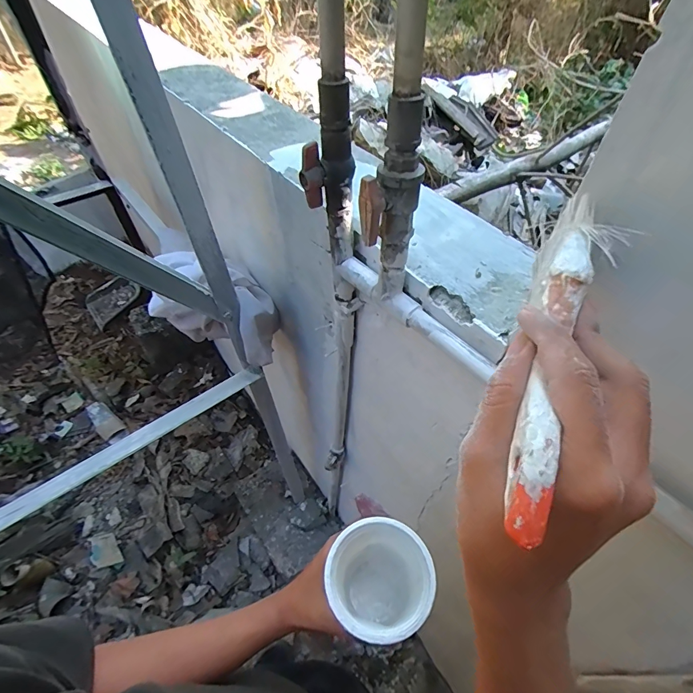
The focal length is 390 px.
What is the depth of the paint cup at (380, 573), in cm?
36.9
